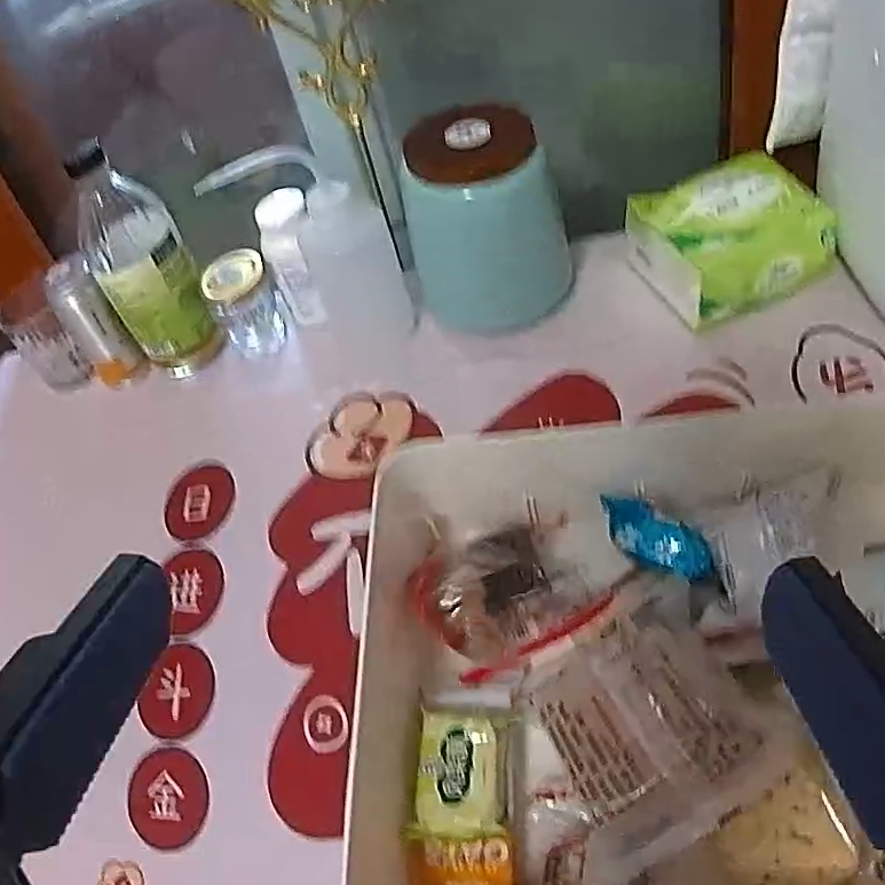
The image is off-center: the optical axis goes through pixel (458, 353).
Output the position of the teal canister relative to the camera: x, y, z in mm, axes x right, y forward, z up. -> (16, 424, 88)
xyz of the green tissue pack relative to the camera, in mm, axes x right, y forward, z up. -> (182, 427, 83)
